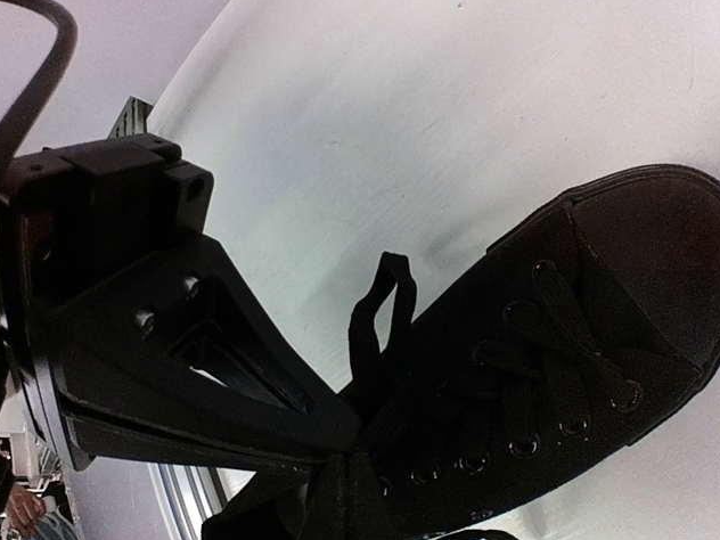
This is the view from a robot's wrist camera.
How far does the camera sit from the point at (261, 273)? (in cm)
25.8 cm.
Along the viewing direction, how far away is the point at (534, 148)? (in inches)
6.3 in.
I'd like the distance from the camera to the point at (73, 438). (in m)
0.084 m.
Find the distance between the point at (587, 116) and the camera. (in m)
0.147 m.
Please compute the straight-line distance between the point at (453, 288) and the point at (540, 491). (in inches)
3.1 in.
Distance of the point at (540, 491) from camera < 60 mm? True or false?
False.
